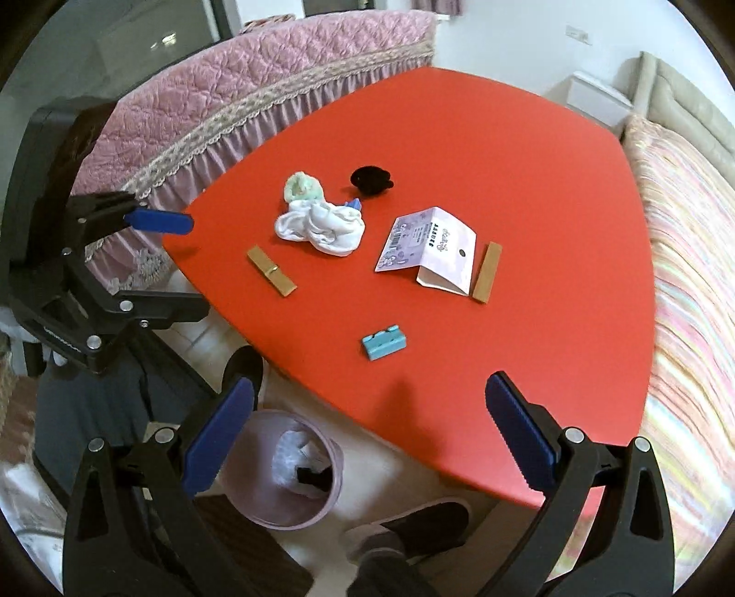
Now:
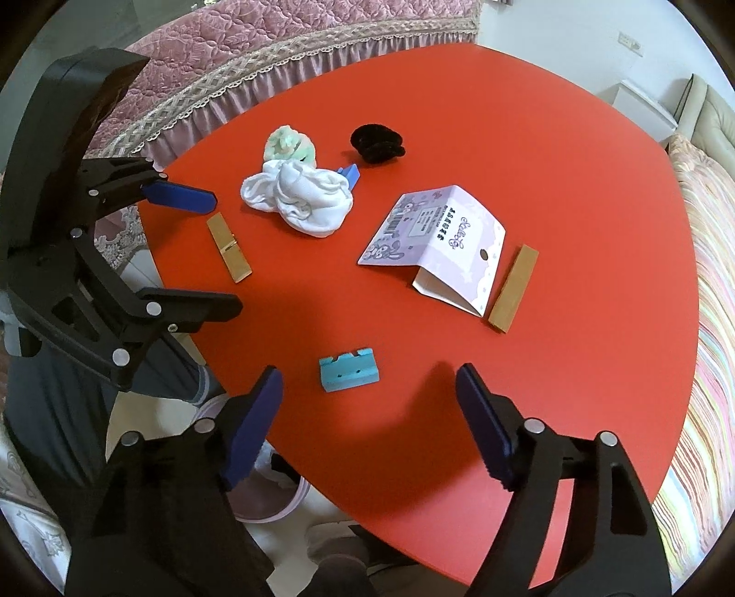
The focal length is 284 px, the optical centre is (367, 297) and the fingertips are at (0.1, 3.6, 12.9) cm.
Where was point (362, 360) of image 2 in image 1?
[392, 334]
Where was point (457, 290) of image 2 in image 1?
[448, 279]
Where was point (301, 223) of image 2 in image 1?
[329, 247]
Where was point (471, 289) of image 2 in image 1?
[456, 277]
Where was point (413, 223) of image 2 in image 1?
[410, 238]
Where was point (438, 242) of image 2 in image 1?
[430, 248]
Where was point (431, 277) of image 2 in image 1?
[429, 272]
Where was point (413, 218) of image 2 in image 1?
[409, 234]
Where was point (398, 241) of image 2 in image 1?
[402, 251]
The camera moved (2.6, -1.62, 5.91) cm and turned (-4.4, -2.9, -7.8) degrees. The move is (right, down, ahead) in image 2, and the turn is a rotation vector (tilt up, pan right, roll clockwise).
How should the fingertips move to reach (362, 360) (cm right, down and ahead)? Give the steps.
Same point in image 1: (392, 334)
Lens distortion: small
Corrected for the turn = (392, 334) rotated by (4.4, 2.9, 7.8) degrees = (403, 316)
Shift in y = 316 - 360 = -44 px
Pixels from centre = 316 - 297 = 19 px
Depth = (focal length · move down - pixels from centre · move ahead) / shift = (284 · (-1.62) - 19 · 5.91) / (-44) = (-460.08 - 112.29) / (-44) = -572.37 / (-44) = 13.0 cm
Right of the camera = (x - centre x) · depth / focal length = (362 - 367) · 13.0 / 284 = -0.2 cm
Down from the camera = (y - centre y) · depth / focal length = (360 - 297) · 13.0 / 284 = 2.9 cm
Offset = (right, down, depth) - fingertips = (-0.2, 2.9, 13.0) - (0.1, 3.6, 12.9) = (-0.3, -0.7, 0.1) cm
Would the fingertips close on that exact spot? yes
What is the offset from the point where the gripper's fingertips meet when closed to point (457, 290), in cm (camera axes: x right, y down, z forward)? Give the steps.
Same point in image 1: (448, 279)
Lens distortion: small
Corrected for the turn = (448, 279) rotated by (4.4, 2.9, 7.8) degrees = (468, 269)
Shift in y = 269 - 290 = -21 px
Pixels from centre = 269 - 297 = -28 px
Depth = (focal length · move down - pixels from centre · move ahead) / shift = (284 · (-1.62) - (-28) · 5.91) / (-21) = (-460.08 - (-165.48)) / (-21) = -294.6 / (-21) = 14.0 cm
Right of the camera ≈ 4.6 cm
Down from the camera ≈ -0.4 cm
Offset = (right, down, depth) - fingertips = (4.6, -0.4, 14.0) - (0.1, 3.6, 12.9) = (4.5, -4.0, 1.1) cm
Would the fingertips close on that exact spot? no
